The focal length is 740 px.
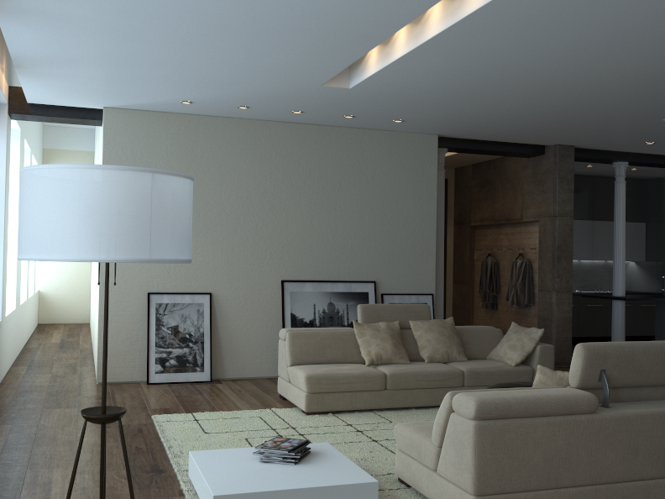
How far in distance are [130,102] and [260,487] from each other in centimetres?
516

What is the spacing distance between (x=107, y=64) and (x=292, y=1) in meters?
2.34

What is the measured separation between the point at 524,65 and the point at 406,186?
11.0 ft

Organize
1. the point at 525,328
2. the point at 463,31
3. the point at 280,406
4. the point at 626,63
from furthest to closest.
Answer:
the point at 525,328 > the point at 280,406 > the point at 626,63 > the point at 463,31

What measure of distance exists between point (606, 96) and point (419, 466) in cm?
440

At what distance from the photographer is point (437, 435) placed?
407 cm

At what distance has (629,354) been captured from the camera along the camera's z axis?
4213mm

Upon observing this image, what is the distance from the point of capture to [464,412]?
3.81 meters

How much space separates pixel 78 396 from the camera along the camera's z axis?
736 centimetres

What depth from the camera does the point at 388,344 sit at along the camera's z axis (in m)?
7.17

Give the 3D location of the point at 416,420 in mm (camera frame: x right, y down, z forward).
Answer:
(726, 1470, 6402)

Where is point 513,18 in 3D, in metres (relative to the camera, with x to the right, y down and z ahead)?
(1.19, -1.52, 4.87)

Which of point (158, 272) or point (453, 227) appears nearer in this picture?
point (158, 272)

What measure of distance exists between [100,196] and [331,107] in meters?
5.31

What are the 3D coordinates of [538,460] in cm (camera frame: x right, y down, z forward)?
(106, 109, 383)

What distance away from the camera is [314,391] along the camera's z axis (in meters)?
6.53

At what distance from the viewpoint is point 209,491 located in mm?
3875

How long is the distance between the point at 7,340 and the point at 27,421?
2.76 metres

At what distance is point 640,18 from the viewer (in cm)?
481

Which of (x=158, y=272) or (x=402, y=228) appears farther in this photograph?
(x=402, y=228)

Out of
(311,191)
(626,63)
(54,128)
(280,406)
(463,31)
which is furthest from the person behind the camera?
(54,128)

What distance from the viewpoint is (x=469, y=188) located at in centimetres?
1221

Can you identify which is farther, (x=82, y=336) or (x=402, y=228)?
(x=82, y=336)
